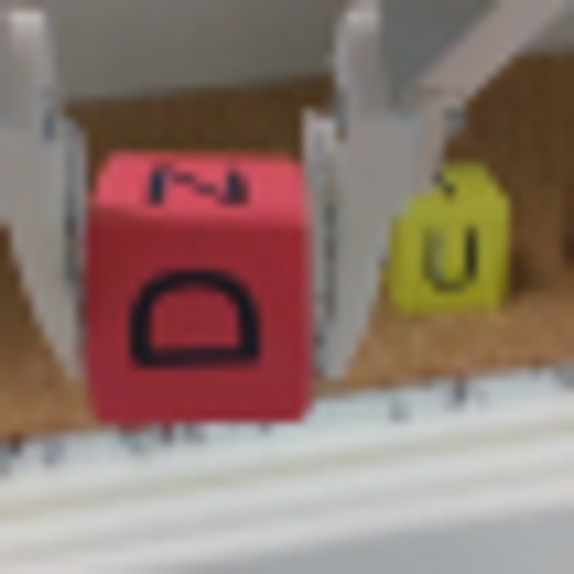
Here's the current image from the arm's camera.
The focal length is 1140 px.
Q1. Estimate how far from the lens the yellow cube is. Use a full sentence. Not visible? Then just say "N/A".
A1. Seen from the camera, the yellow cube lies at a depth of 345 mm.

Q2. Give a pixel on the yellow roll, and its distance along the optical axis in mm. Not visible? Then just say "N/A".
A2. N/A

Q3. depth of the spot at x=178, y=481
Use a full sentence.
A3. Looking through the camera, the spot at x=178, y=481 is about 295 mm away.

